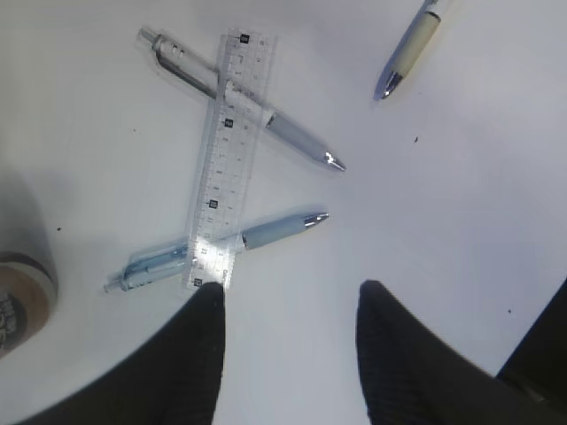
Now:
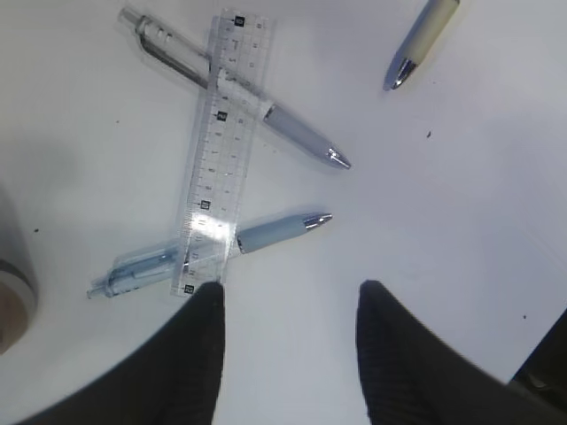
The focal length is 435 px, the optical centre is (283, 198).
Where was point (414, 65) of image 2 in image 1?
[400, 77]
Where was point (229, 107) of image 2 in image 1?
[235, 115]
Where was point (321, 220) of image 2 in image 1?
[318, 219]
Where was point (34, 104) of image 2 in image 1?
[60, 114]
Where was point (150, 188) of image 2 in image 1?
[162, 189]
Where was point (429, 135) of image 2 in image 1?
[415, 140]
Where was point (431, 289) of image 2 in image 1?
[421, 282]
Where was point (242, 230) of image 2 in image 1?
[247, 228]
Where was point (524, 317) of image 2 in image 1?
[509, 311]
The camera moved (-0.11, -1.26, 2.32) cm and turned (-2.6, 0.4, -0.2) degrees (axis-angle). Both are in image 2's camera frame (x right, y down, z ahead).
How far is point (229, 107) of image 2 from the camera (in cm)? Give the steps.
In image 1: (235, 115)
Lens distortion: small
Corrected for the turn = (235, 115) rotated by (2.6, -0.4, 0.2) degrees = (232, 94)
Disparity in y = 94 − 107 = -13 px
Pixels from centre = 94 − 198 = -104 px
Depth = (focal length × move down − pixels from centre × move ahead) / disparity = (435 × (-1.26) − (-104) × 2.32) / (-13) = (-548.1 − (-241.28)) / (-13) = -306.82 / (-13) = 23.6 cm
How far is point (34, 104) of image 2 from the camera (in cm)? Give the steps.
In image 1: (60, 114)
Lens distortion: small
Corrected for the turn = (60, 114) rotated by (2.6, -0.4, 0.2) degrees = (54, 92)
Disparity in x = 54 − 34 = 20 px
Pixels from centre = 54 − 283 = -229 px
Depth = (focal length × move right − pixels from centre × move ahead) / disparity = (435 × (-0.11) − (-229) × 2.32) / 20 = (-47.85 − (-531.28)) / 20 = 483.43 / 20 = 24.2 cm
